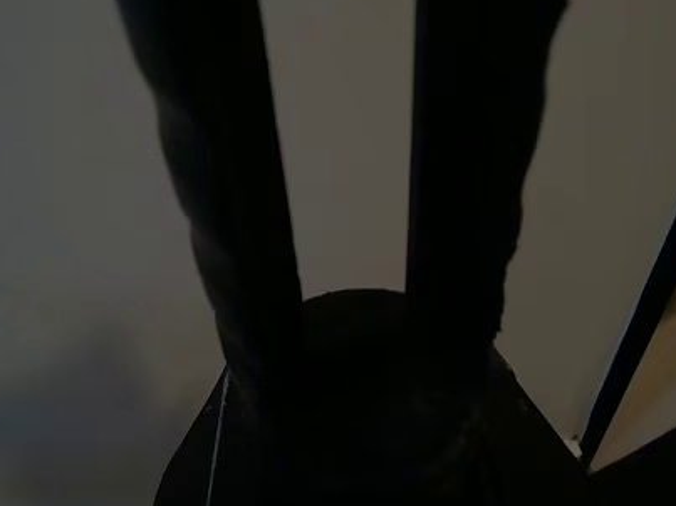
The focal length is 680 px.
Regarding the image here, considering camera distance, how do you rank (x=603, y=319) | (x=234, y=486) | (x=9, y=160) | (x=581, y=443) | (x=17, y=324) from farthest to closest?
(x=581, y=443)
(x=603, y=319)
(x=17, y=324)
(x=9, y=160)
(x=234, y=486)

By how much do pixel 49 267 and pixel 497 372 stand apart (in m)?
0.205

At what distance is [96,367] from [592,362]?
1.216 feet

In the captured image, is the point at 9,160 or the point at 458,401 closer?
the point at 458,401

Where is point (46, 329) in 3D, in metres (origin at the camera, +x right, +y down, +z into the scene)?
(-0.113, 0.030, 0.258)

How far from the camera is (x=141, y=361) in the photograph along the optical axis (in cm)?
29.3

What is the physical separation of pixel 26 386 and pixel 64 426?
0.114 ft

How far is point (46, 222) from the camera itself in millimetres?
229

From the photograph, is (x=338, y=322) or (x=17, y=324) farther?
(x=17, y=324)

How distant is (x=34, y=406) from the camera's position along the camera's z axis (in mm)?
282

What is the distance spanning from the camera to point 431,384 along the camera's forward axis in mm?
69

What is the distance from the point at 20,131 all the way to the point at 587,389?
468mm

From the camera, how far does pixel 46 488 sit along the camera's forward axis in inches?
12.58

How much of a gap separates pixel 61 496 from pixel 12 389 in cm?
8.6

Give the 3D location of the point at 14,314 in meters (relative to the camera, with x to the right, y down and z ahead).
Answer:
(-0.121, 0.023, 0.248)

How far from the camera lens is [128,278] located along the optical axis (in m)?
0.261

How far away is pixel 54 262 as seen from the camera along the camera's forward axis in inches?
9.48

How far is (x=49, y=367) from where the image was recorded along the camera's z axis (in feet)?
0.893

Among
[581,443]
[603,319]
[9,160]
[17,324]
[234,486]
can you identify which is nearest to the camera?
[234,486]

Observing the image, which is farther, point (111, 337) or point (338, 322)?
point (111, 337)

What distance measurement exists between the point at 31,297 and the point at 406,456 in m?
0.216

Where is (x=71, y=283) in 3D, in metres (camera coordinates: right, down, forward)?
(-0.101, 0.012, 0.251)

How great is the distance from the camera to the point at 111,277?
0.257 meters
